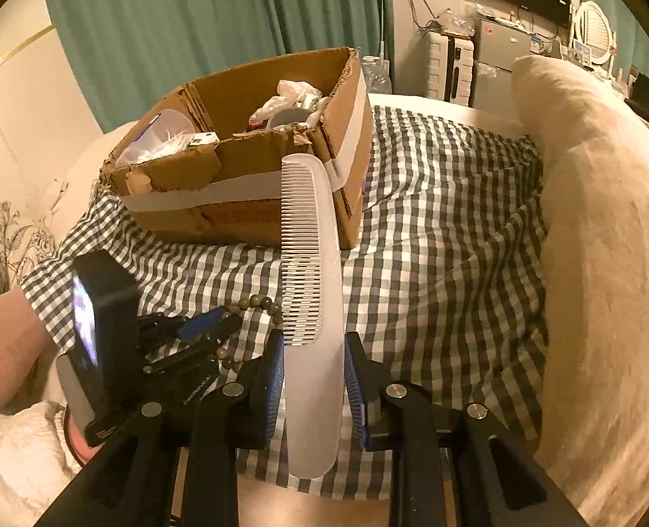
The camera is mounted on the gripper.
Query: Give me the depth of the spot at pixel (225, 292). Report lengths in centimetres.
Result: 26.9 cm.
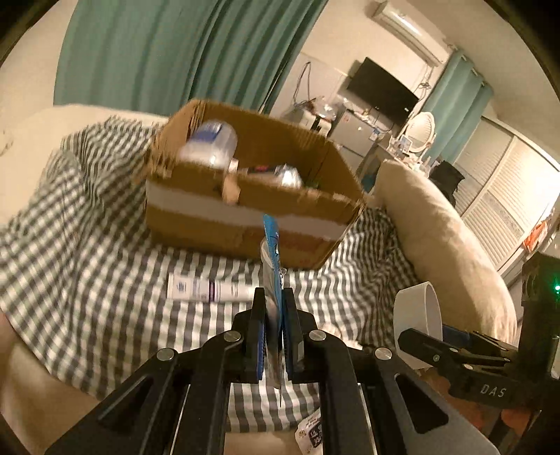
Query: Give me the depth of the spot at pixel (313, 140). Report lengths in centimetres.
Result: 39.1 cm.
